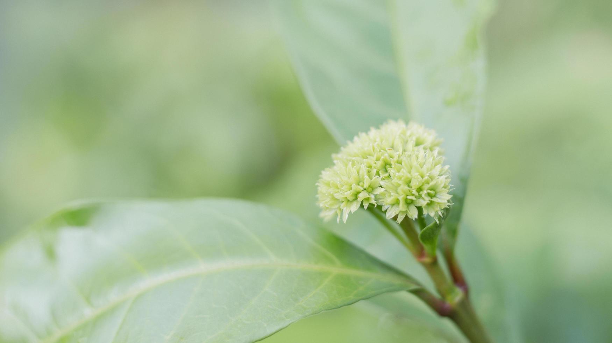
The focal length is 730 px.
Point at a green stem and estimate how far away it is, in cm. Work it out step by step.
Pixel: (389, 225)
Edges: (371, 206), (411, 250)
Apparent span = √((411 − 371)² + (250 − 206)²) = 59 px
Actual span ≈ 1.3 cm
Distance = focal length × actual span / apparent span = 730 × 1.3 / 59 = 16.1 cm
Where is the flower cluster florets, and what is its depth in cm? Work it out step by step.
Pixel: (388, 174)
Edges: (317, 186), (448, 166)
Apparent span = √((448 − 317)² + (186 − 166)²) = 133 px
Actual span ≈ 2.9 cm
Distance = focal length × actual span / apparent span = 730 × 2.9 / 133 = 15.9 cm
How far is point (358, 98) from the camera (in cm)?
20.2
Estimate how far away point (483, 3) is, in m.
0.193
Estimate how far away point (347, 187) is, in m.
0.157
